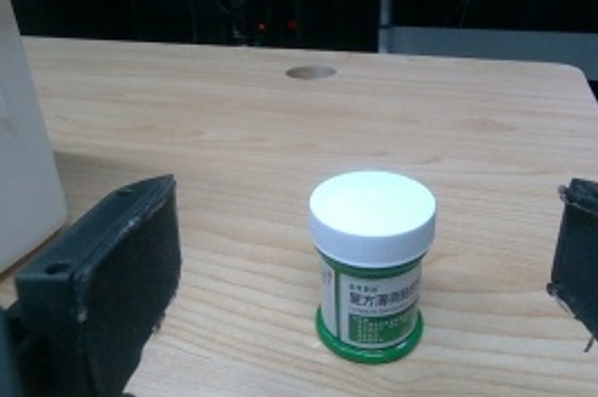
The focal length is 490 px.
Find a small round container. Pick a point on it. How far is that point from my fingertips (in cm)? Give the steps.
Where the fingertips would meet: at (356, 210), depth ≈ 11.2 cm
Small round container: at (373, 208), depth ≈ 15.4 cm
Ahead = object depth - fingertip depth = 15.4 - 11.2 = 4.2 cm
Right of the fingertips ≈ 0.9 cm
Down from the fingertips ≈ 0.2 cm
Distance = √(ahead² + right² + down²) = √(4.2² + 0.9² + 0.2²) = 4.3 cm
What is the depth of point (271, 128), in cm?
35.4
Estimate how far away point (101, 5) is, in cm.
203.5
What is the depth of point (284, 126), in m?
0.359
